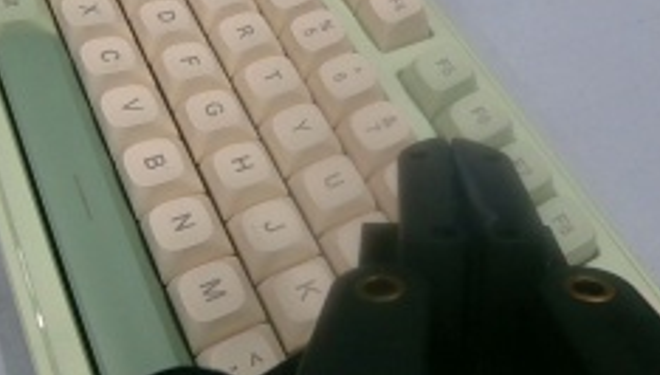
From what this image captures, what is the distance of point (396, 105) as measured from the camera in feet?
0.557

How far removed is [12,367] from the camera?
0.158 m

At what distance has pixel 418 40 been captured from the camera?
191 mm

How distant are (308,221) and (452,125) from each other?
4.8 centimetres

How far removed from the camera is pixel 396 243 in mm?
87

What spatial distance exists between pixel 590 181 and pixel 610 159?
0.015 metres

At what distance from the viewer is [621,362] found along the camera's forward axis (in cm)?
5.9

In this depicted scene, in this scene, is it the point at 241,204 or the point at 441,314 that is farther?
the point at 241,204

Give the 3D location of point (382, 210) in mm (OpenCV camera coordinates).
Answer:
(14, 6, 159)

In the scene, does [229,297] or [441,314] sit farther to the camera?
[229,297]

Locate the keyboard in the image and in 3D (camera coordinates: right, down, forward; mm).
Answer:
(170, 119), at (-42, -18, 170)

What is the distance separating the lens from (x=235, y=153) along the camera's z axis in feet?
0.530

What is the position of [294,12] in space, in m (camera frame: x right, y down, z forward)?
(-0.010, -0.053, 0.188)

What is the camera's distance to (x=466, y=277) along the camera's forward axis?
8.1 centimetres

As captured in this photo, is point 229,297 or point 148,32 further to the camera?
point 148,32

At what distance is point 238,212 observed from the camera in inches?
6.10

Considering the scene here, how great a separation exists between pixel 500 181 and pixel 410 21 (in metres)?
0.106

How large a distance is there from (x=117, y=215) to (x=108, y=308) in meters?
0.023
